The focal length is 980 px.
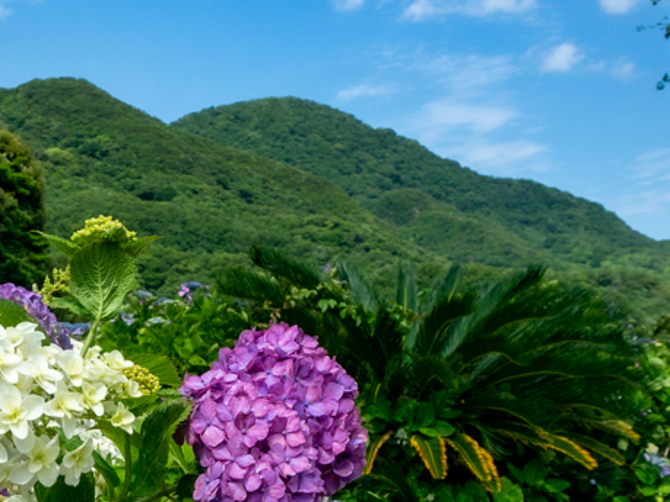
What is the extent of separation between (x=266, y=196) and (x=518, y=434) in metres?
37.5

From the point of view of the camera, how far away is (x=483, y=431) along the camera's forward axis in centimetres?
449

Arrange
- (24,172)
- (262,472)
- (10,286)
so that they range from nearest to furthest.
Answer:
1. (262,472)
2. (10,286)
3. (24,172)

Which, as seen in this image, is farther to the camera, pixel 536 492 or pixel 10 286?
pixel 536 492

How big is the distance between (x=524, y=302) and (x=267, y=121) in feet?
187

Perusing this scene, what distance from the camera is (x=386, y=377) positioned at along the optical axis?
4.51 m

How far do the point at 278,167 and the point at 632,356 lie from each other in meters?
42.7

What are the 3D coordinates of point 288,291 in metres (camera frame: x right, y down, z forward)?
(-0.23, 0.19, 4.76)

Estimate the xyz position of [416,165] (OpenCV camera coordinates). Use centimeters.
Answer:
(484, -511, 5828)

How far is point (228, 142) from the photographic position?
5795 cm

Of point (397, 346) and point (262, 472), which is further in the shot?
point (397, 346)

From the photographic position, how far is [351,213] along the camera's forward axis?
42.8 metres

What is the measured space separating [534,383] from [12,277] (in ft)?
53.4

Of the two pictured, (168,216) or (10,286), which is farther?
(168,216)

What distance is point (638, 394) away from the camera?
5138 millimetres

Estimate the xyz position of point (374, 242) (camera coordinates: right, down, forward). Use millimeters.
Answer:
(1356, -296, 34114)

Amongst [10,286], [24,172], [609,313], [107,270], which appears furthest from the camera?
[24,172]

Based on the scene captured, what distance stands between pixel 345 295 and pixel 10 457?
13.2ft

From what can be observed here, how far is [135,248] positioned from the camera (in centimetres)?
135

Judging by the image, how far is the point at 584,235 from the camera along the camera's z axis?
170 feet

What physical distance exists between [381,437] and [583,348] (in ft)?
3.47

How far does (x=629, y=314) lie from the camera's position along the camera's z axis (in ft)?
20.6

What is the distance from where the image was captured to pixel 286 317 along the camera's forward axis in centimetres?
460
